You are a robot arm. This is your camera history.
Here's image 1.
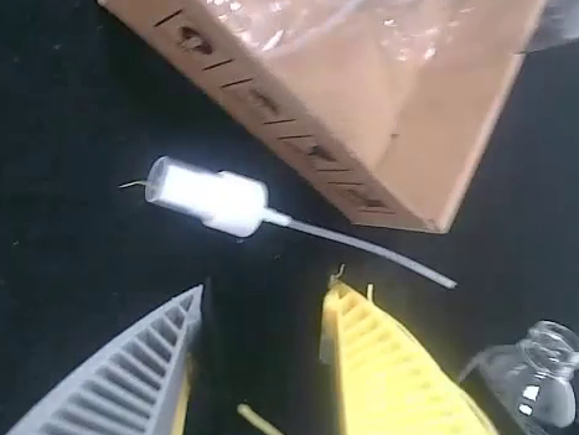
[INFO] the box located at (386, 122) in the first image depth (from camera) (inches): 11
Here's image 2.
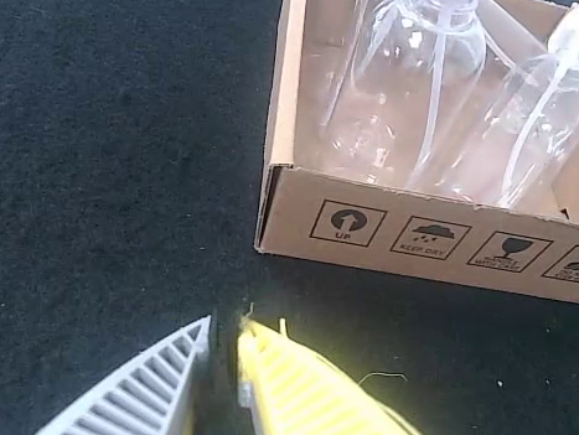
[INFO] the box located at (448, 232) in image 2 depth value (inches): 8
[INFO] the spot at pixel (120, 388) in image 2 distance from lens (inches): 4
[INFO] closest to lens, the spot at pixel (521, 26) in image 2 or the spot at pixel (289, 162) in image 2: spot at pixel (289, 162) in image 2
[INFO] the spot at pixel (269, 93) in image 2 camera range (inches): 11
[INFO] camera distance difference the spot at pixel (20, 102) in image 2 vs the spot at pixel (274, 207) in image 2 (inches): 2
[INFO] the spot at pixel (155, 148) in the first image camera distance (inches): 9
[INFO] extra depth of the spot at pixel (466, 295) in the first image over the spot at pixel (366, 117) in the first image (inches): 2
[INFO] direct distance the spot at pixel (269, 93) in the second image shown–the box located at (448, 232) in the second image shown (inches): 5
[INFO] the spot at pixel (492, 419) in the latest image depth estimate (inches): 8
